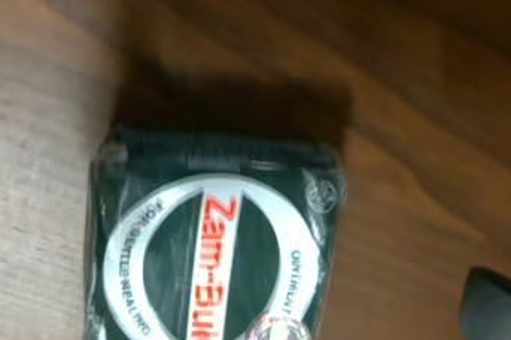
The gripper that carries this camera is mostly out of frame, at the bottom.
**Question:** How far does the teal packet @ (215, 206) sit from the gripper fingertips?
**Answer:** Something like 2.9 cm.

